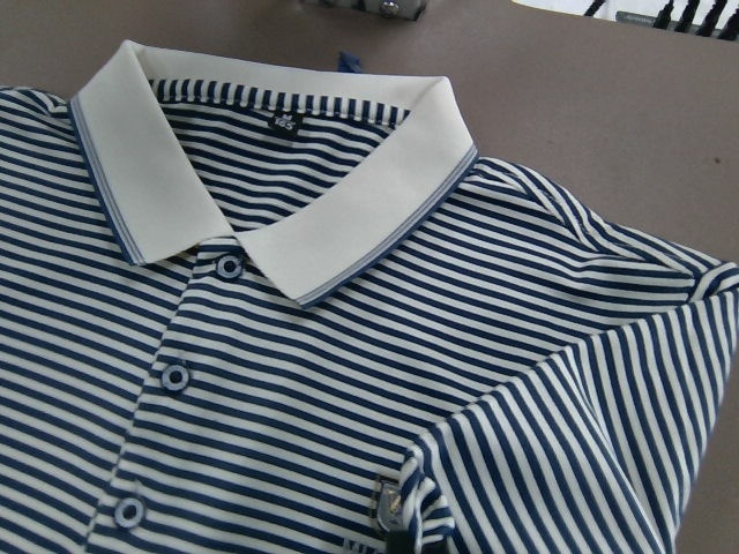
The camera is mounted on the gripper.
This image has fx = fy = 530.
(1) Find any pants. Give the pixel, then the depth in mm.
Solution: I can't spot any pants.
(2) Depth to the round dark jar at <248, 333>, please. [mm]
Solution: I can't find the round dark jar in this picture.
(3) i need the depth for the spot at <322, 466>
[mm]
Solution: Depth: 203 millimeters.
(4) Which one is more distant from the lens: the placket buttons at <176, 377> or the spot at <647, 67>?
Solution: The spot at <647, 67> is further away.
